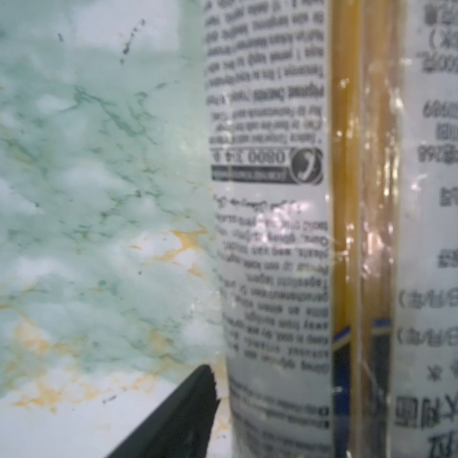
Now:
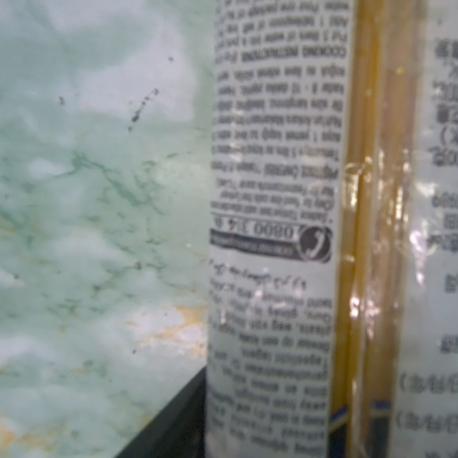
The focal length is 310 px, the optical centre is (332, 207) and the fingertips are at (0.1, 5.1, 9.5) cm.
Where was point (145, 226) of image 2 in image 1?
[141, 155]
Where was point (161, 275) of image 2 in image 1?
[158, 202]
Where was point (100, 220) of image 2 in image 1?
[102, 151]
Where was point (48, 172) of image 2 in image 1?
[54, 107]
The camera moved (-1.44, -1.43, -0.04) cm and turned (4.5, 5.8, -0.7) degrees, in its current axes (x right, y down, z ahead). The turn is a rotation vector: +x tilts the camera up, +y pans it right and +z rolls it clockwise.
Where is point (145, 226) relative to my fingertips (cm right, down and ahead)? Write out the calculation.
Match in image 1: (141, 155)
Lens distortion: small, but non-square pixels can throw off triangulation
Estimated depth: about 9.5 cm
Right of the camera = (x - centre x) * depth / focal length = (145 - 332) * 9.5 / 310 = -5.7 cm
Down from the camera = (y - centre y) * depth / focal length = (226 - 207) * 9.5 / 310 = 0.6 cm
Offset = (right, down, depth) - fingertips = (-5.7, 0.6, 9.5) - (0.1, 5.1, 9.5) = (-5.8, -4.5, 0.0) cm
If I closed now, would that point be between the fingertips? no
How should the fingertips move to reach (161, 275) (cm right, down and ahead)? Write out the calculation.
Match in image 1: (158, 202)
Lens distortion: small, but non-square pixels can throw off triangulation
Estimated depth: about 9.6 cm
Right of the camera = (x - centre x) * depth / focal length = (161 - 332) * 9.6 / 310 = -5.3 cm
Down from the camera = (y - centre y) * depth / focal length = (275 - 207) * 9.6 / 310 = 2.1 cm
Offset = (right, down, depth) - fingertips = (-5.3, 2.1, 9.6) - (0.1, 5.1, 9.5) = (-5.4, -3.0, 0.1) cm
If I closed now, would that point be between the fingertips? no
